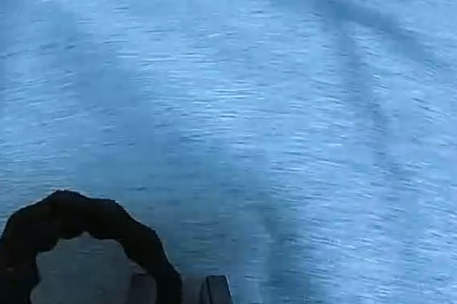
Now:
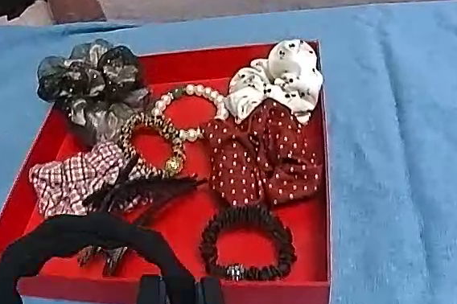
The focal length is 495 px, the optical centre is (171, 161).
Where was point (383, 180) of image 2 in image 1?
out of view
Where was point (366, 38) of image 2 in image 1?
out of view
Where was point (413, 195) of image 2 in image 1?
out of view
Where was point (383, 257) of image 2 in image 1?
out of view
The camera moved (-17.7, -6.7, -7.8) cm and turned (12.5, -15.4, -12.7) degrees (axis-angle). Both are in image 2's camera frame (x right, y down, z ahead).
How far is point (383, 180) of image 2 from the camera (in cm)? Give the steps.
Same point in image 1: out of view, so can't triangulate
Estimated depth ≈ 33.2 cm
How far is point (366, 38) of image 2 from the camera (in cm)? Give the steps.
Same point in image 1: out of view, so can't triangulate
Estimated depth ≈ 45.6 cm
